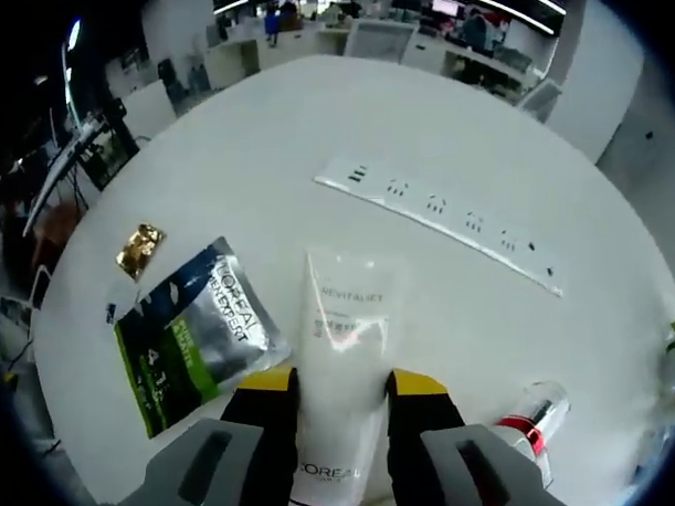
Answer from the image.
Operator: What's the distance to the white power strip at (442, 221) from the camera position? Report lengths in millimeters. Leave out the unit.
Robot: 201
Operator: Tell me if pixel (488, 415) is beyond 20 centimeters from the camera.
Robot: no
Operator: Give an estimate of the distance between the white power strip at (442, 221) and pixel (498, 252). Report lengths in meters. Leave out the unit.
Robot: 0.064
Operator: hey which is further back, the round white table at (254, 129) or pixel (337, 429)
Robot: round white table at (254, 129)
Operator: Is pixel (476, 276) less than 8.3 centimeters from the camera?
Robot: no
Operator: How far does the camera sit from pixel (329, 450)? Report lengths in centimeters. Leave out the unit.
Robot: 9.4
